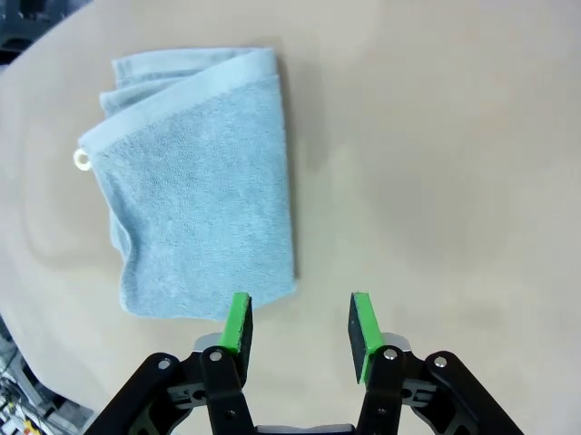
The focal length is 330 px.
Question: Which lies at the greater depth: the spot at pixel (263, 17) or the spot at pixel (555, 357)?
Answer: spot at pixel (555, 357)

Question: How much farther into the scene does the spot at pixel (448, 250) lie than the spot at pixel (512, 69), in inches? Digits only.
Answer: 2.2

Question: What's the z-distance of the spot at pixel (537, 213) from the camera, in inches? Digits only.
Answer: 7.9

Question: Tell me if the spot at pixel (175, 333) is beyond 8 inches from the camera. (Y/N)
Answer: Y

Question: Estimate, in the real 3D scene, the distance from the spot at pixel (175, 333) to the spot at pixel (448, 250). Answer in inches. Digits only.
Answer: 11.1

Question: How far away does the spot at pixel (509, 59) sit from the point where this was shot, in inches? Digits only.
Answer: 6.7

Question: Work out how far the spot at pixel (512, 69) is from the spot at pixel (509, 59). Answer in inches. Digits only.
Answer: 0.3

